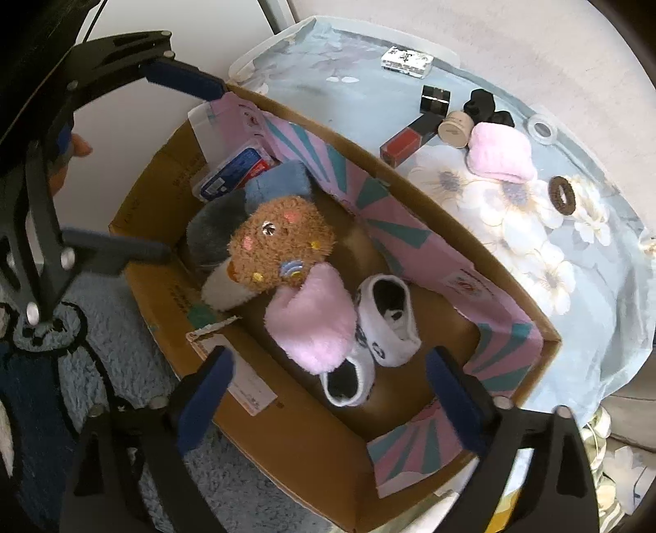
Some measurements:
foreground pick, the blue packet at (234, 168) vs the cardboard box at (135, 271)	The cardboard box.
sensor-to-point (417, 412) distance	18.8 centimetres.
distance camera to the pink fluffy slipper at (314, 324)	15.7 centimetres.
